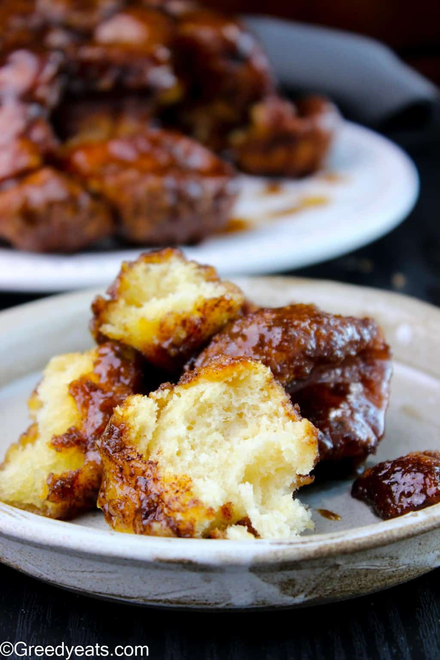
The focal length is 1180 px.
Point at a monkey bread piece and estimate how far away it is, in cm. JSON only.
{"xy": [209, 457], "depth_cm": 27.5}
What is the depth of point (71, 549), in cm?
25.5
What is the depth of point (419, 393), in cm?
35.3
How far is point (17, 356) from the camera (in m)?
0.379
